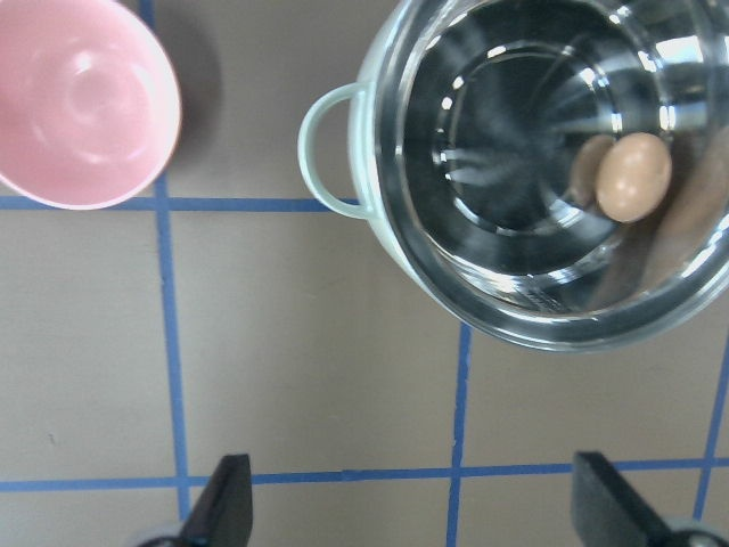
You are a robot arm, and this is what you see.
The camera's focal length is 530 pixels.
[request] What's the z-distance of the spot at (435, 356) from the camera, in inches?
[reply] 17.4
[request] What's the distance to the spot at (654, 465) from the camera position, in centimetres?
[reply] 48.6
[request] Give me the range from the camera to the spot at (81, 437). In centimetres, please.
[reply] 43.3
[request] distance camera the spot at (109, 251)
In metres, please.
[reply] 0.399
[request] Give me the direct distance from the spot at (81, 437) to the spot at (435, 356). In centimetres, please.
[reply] 30.0
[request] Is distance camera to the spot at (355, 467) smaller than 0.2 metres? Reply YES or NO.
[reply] NO
